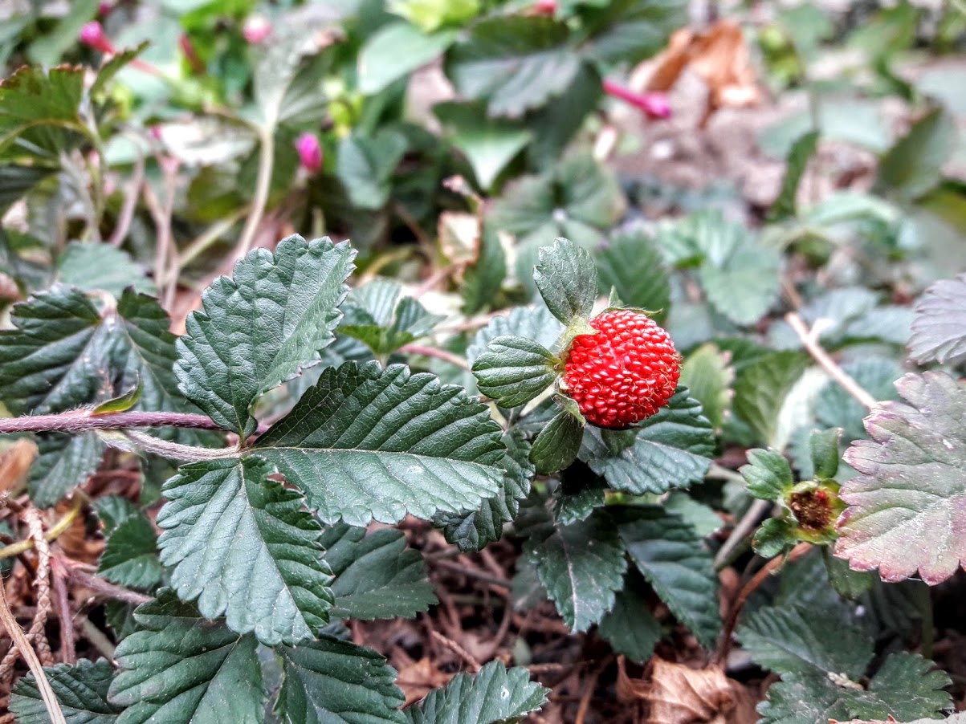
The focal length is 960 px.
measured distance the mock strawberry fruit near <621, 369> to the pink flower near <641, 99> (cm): 11.6
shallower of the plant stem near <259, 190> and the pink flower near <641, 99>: plant stem
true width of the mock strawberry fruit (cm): 1.2
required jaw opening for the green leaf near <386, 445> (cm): 1.7
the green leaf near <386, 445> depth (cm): 10.4
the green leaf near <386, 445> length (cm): 2.6
